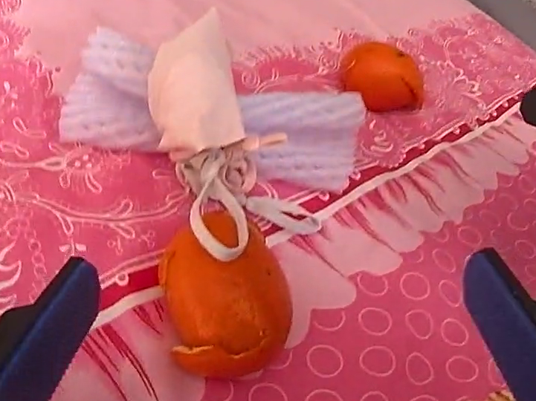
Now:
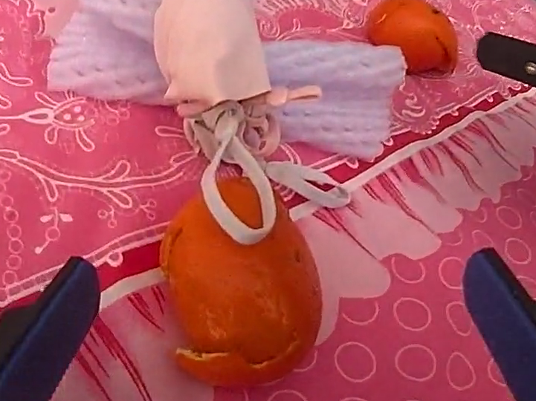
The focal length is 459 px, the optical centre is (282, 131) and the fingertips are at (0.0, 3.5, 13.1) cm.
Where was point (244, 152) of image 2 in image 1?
[224, 190]
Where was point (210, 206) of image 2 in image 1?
[196, 232]
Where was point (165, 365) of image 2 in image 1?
[165, 362]
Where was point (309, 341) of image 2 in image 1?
[280, 339]
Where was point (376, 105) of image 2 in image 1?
[341, 145]
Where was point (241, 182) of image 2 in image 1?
[222, 213]
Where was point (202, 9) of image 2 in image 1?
[187, 73]
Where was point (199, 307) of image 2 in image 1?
[190, 313]
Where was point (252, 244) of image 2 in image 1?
[230, 260]
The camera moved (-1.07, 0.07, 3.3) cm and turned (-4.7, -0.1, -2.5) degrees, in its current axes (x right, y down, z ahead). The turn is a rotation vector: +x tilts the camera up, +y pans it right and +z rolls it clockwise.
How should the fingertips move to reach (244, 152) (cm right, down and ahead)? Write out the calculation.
In image 1: (224, 190)
Lens distortion: small
With the camera's turn undone = (224, 190) rotated by (4.7, 0.1, 2.5) degrees = (224, 150)
Parallax in x = 224 - 244 = -20 px
Pixels from centre = 224 - 282 = -58 px
Depth = (focal length * move right - pixels from centre * move ahead) / parallax = (459 * (-1.07) - (-58) * 3.3) / (-20) = (-491.13 - (-191.4)) / (-20) = -299.73 / (-20) = 15.0 cm
Right of the camera = (x - centre x) * depth / focal length = (244 - 282) * 15.0 / 459 = -1.2 cm
Down from the camera = (y - centre y) * depth / focal length = (152 - 131) * 15.0 / 459 = 0.7 cm
Offset = (right, down, depth) - fingertips = (-1.2, 0.7, 15.0) - (0.0, 3.5, 13.1) = (-1.2, -2.8, 1.9) cm
Would closing now pinch that exact spot? no
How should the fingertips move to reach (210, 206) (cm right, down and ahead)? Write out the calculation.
In image 1: (196, 232)
Lens distortion: too large to triangulate
Depth by eye: about 11.6 cm
Right of the camera = (x - centre x) * depth / focal length = (210 - 282) * 11.6 / 459 = -1.8 cm
Down from the camera = (y - centre y) * depth / focal length = (206 - 131) * 11.6 / 459 = 1.9 cm
Offset = (right, down, depth) - fingertips = (-1.8, 1.9, 11.6) - (0.0, 3.5, 13.1) = (-1.8, -1.6, -1.5) cm
Would closing now pinch that exact spot? no
